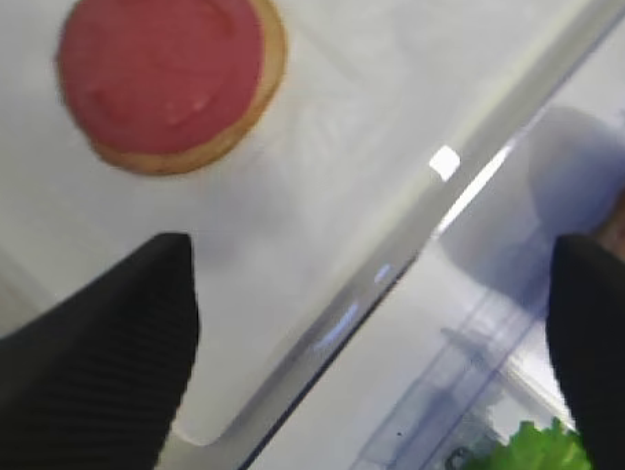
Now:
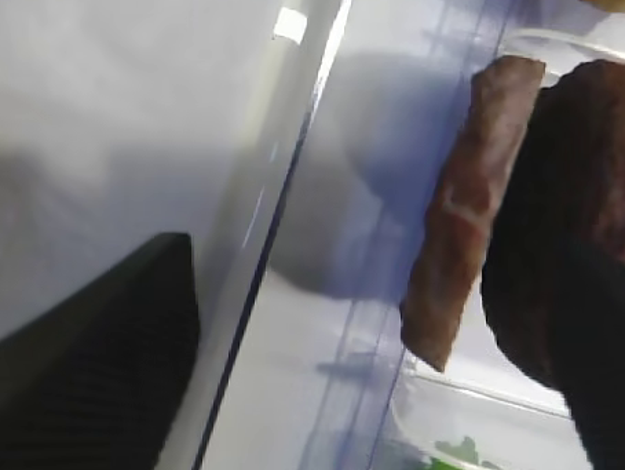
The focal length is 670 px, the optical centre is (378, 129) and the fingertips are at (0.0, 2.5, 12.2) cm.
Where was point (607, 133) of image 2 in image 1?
out of view
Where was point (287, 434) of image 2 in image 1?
[398, 371]
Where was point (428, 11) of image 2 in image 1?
out of view
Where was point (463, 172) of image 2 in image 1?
out of view
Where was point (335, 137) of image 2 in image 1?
[525, 161]
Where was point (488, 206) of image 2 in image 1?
out of view
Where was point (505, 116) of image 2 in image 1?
out of view
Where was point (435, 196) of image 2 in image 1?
out of view
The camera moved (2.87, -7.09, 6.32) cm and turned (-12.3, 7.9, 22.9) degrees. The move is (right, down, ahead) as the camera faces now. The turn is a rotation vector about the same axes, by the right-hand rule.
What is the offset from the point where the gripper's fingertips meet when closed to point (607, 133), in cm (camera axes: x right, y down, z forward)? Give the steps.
Same point in image 1: out of view, so can't triangulate
Depth by eye ≈ 16.8 cm
Right of the camera = (x - centre x) * depth / focal length = (607 - 378) * 16.8 / 670 = 5.7 cm
Down from the camera = (y - centre y) * depth / focal length = (133 - 129) * 16.8 / 670 = 0.1 cm
Offset = (right, down, depth) - fingertips = (5.7, 0.1, 16.8) - (0.0, 2.5, 12.2) = (5.7, -2.4, 4.6) cm
Between the fingers? no
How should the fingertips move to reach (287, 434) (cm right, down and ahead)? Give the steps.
Same point in image 1: (398, 371)
Lens distortion: small
Without the rotation = (398, 371) rotated by (12.3, -7.9, -22.9) degrees = (369, 214)
Parallax in y = 214 - 434 = -220 px
Pixels from centre = 214 - 129 = 85 px
Depth = (focal length * move down - pixels from centre * move ahead) / parallax = (670 * (-7.09) - 85 * 6.32) / (-220) = (-4750.3 - 537.2) / (-220) = -5287.5 / (-220) = 24.0 cm
Right of the camera = (x - centre x) * depth / focal length = (287 - 378) * 24.0 / 670 = -3.3 cm
Down from the camera = (y - centre y) * depth / focal length = (434 - 129) * 24.0 / 670 = 10.9 cm
Offset = (right, down, depth) - fingertips = (-3.3, 10.9, 24.0) - (0.0, 2.5, 12.2) = (-3.3, 8.4, 11.8) cm
Between the fingers? no
